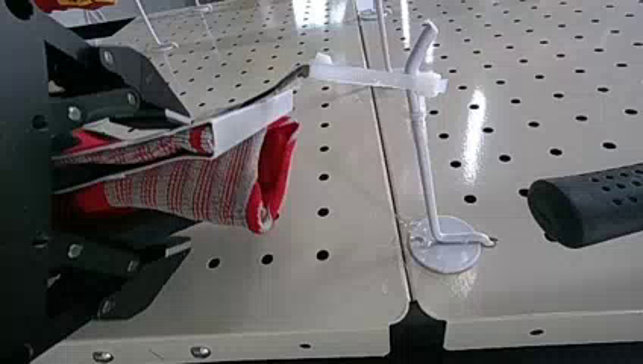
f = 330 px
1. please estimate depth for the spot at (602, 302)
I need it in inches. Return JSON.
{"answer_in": 5.3}
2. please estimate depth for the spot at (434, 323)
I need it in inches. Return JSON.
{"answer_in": 5.5}
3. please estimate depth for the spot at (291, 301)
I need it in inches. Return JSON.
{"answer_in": 6.1}
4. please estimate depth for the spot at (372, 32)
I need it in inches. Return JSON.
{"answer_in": 15.4}
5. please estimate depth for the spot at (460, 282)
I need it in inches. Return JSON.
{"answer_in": 5.9}
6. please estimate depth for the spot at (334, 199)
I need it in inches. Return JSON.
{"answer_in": 7.8}
